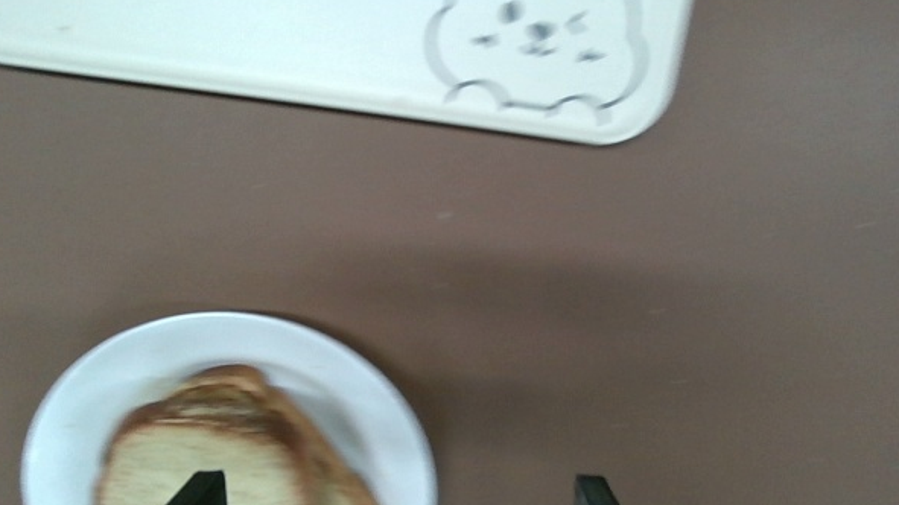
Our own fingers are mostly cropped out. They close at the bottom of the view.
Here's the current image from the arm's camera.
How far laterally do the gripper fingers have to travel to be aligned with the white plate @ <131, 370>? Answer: The side offset from the fingertips to the white plate @ <131, 370> works out to 6.1 in to the left.
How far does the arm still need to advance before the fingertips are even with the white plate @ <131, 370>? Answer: Along the gripper's pointing direction, the white plate @ <131, 370> lies ahead of the fingertips by 5.9 in.
